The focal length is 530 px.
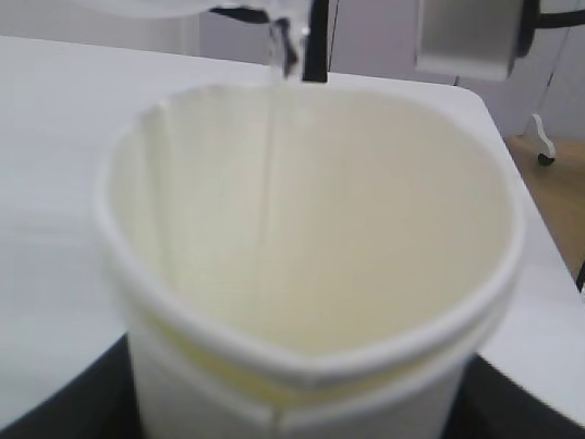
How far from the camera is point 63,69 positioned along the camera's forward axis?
0.471 meters

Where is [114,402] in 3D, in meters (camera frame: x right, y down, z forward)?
(-0.025, 0.026, 0.076)

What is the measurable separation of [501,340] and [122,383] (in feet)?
0.700

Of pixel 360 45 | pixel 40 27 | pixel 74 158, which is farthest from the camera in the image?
pixel 360 45

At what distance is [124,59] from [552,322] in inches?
16.57

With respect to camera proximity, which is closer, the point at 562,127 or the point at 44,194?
the point at 44,194

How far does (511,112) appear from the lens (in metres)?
1.943

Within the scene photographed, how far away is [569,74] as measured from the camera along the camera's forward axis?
1877 mm

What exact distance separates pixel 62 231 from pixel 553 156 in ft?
6.423

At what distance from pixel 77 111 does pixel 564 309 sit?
352 millimetres

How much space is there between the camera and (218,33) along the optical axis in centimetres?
159.4

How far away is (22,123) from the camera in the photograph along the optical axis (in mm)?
384

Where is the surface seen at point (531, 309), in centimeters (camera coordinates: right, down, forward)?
(11.8, 4.5, 27.2)

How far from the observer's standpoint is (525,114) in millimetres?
1949

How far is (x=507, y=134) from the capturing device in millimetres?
1991

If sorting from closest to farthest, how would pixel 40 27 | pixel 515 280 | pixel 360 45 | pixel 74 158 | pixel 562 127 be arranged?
pixel 515 280
pixel 74 158
pixel 40 27
pixel 360 45
pixel 562 127

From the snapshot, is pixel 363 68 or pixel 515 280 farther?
pixel 363 68

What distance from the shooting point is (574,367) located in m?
0.243

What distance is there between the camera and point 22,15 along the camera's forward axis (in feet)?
2.399

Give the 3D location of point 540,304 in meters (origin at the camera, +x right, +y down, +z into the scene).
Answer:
(0.125, 0.043, 0.275)

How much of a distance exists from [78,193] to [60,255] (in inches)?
2.31

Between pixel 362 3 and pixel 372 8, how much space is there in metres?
0.033

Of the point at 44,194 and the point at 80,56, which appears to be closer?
the point at 44,194
